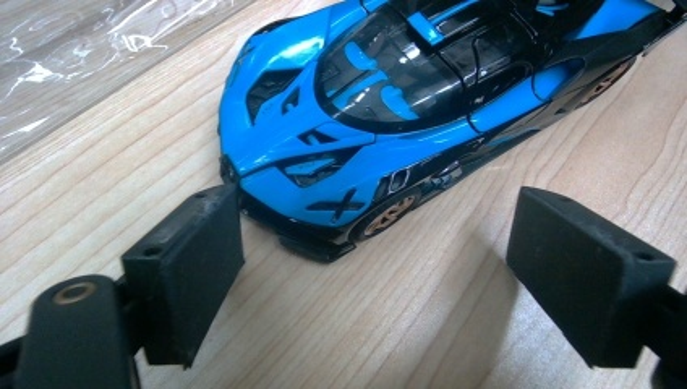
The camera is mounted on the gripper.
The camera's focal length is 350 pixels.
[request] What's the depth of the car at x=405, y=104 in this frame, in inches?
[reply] The depth is 3.5 inches.
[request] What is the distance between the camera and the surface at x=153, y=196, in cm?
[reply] It's 11.0 centimetres away.
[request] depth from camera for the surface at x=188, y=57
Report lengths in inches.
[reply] About 5.3 inches.
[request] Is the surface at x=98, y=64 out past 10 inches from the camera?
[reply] No.
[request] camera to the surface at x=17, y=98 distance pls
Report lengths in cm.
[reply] Looks like 12.4 centimetres.
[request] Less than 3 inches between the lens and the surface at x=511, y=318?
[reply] No.
